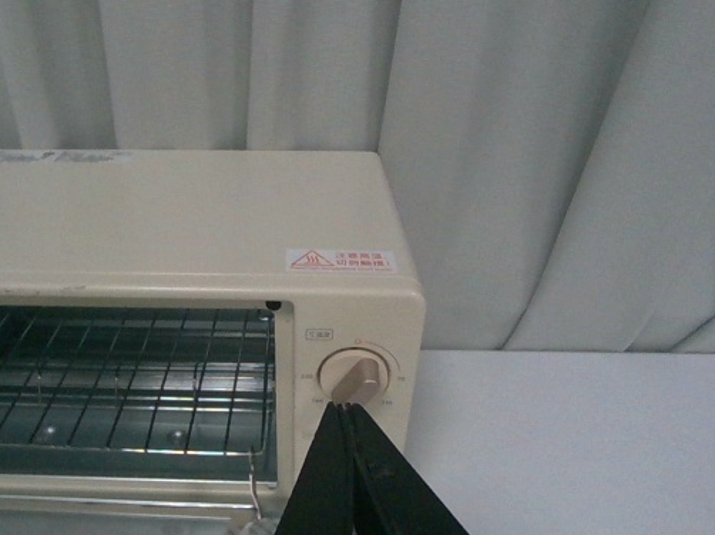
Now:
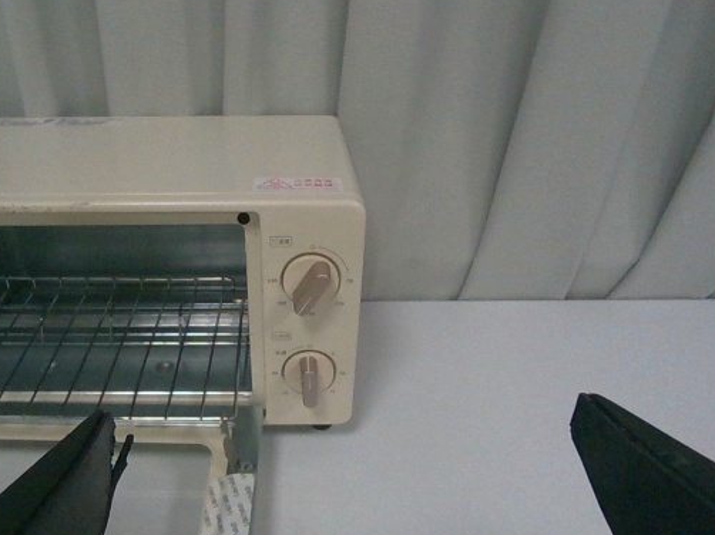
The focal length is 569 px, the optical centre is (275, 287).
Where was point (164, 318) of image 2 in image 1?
[171, 379]
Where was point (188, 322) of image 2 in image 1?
[200, 385]
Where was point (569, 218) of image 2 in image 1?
[641, 269]
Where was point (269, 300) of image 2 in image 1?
[303, 397]
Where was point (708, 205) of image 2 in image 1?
out of view
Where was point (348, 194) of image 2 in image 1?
[402, 277]
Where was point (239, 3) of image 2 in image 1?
[270, 23]
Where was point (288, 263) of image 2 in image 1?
[327, 359]
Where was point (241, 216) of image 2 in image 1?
[271, 303]
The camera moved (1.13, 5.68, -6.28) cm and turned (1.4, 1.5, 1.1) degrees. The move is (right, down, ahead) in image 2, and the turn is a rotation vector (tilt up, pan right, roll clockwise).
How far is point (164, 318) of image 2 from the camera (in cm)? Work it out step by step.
Same point in image 1: (171, 379)
Lens distortion: small
Without the rotation = (171, 379) rotated by (-1.4, -1.5, -1.1) degrees = (157, 396)
Shift in y = 396 - 318 = 78 px
Pixels from centre = 396 - 287 = 109 px
Depth = (focal length · move down - pixels from centre · move ahead) / shift = (569 · 5.68 - 109 · (-6.28)) / 78 = (3231.92 - (-684.52)) / 78 = 3916.44 / 78 = 50.2 cm
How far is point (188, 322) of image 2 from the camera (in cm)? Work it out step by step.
Same point in image 1: (200, 385)
Lens distortion: small
Without the rotation = (200, 385) rotated by (-1.4, -1.5, -1.1) degrees = (186, 401)
Shift in y = 401 - 322 = 79 px
Pixels from centre = 401 - 287 = 114 px
Depth = (focal length · move down - pixels from centre · move ahead) / shift = (569 · 5.68 - 114 · (-6.28)) / 79 = (3231.92 - (-715.92)) / 79 = 3947.84 / 79 = 50.0 cm
